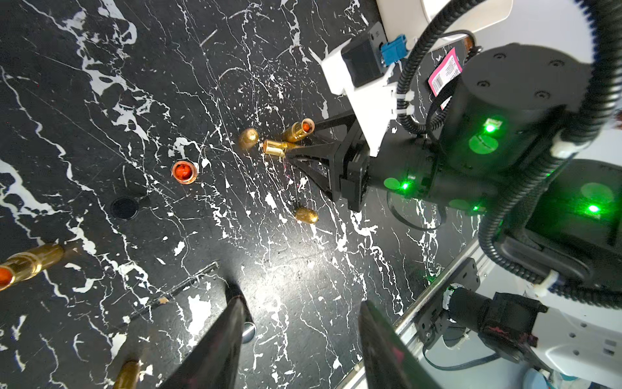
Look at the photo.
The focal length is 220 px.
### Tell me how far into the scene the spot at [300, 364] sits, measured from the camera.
Close to 30.2 centimetres.

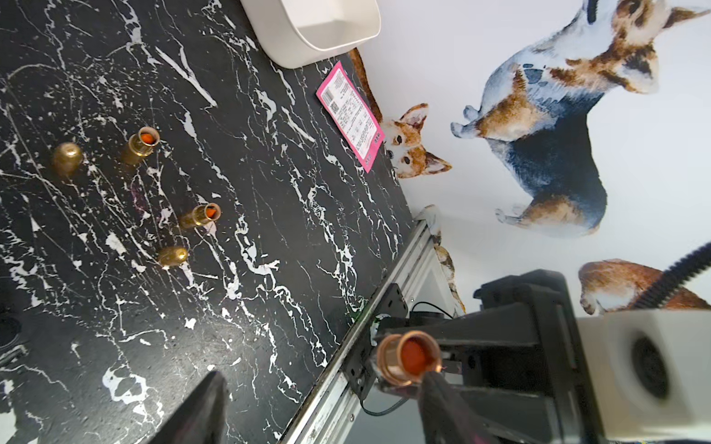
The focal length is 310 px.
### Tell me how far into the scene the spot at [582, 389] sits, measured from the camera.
Close to 16.2 centimetres.

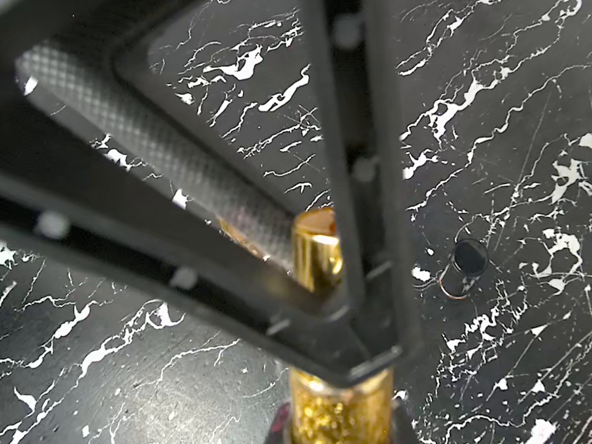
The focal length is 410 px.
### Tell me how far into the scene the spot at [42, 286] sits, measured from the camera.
Close to 35.4 centimetres.

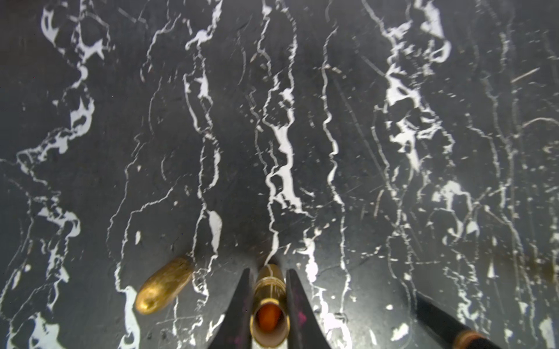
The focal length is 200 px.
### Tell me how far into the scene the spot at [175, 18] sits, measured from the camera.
Close to 15.4 centimetres.

